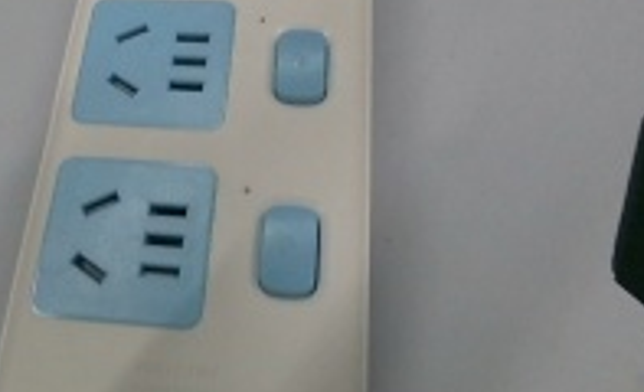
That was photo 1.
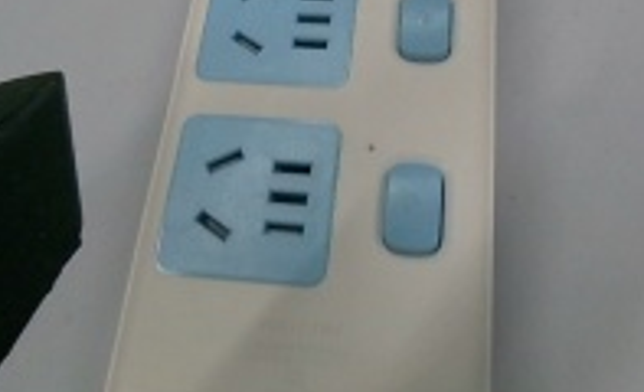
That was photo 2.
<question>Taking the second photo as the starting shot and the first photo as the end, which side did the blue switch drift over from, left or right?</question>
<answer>right</answer>
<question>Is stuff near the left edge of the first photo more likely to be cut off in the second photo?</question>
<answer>no</answer>
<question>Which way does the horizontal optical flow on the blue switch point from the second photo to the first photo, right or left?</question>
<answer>left</answer>
